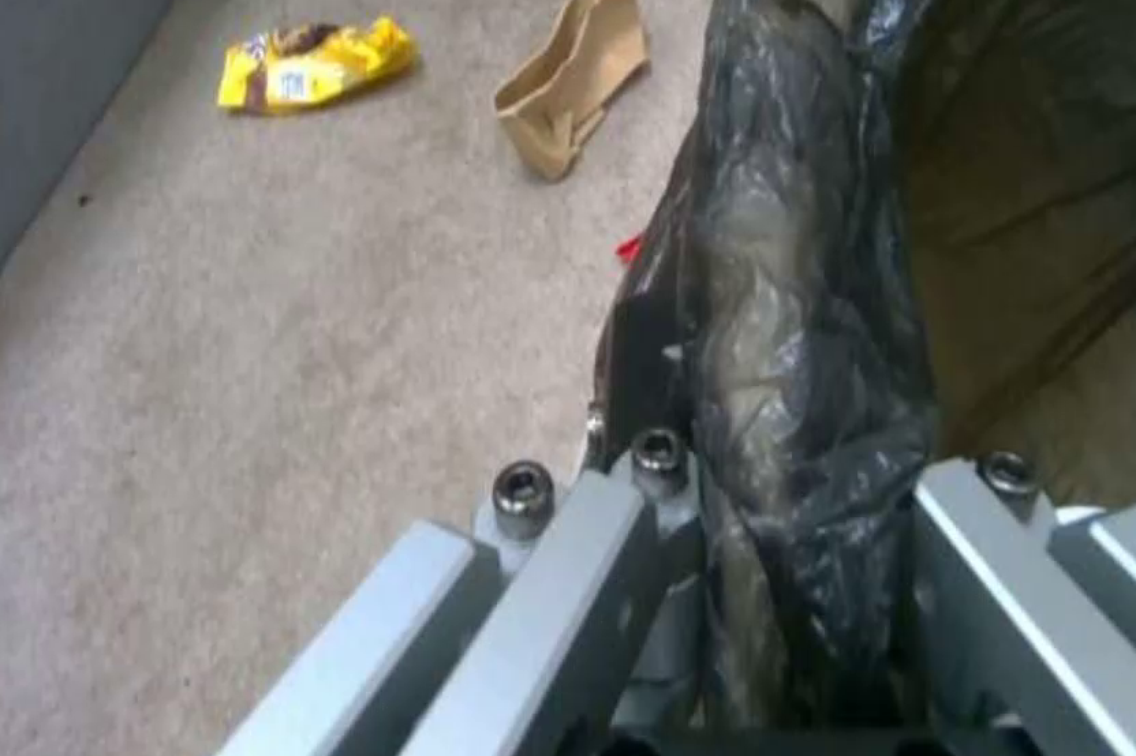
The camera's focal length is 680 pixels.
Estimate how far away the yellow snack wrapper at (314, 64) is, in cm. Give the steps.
Actual size: about 19.1 cm
Edges: (221, 83), (416, 44)
Size in pixels = sqrt((416 - 221)^2 + (83 - 44)^2) = 199 px
Distance = focal length * actual size / size in pixels = 680 * 19.1 / 199 = 65.3 cm
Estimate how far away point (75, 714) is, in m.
0.373
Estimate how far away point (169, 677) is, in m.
0.382
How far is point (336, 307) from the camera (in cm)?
52.2
